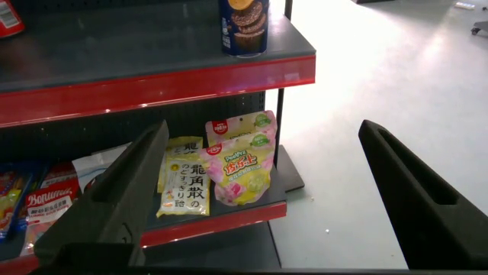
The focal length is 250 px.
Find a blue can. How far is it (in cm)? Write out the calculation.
Location: (242, 12)
Edges: (221, 28), (267, 28)
Size in the image = 267 - 221 = 46 px
Actual size ≈ 6.3 cm
Depth = focal length * actual size / size in the image = 250 * 6.3 / 46 = 34.2 cm
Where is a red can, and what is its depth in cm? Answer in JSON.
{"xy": [12, 26], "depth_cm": 41.2}
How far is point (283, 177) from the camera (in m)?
1.397
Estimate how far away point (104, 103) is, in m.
0.328
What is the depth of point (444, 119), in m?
1.771
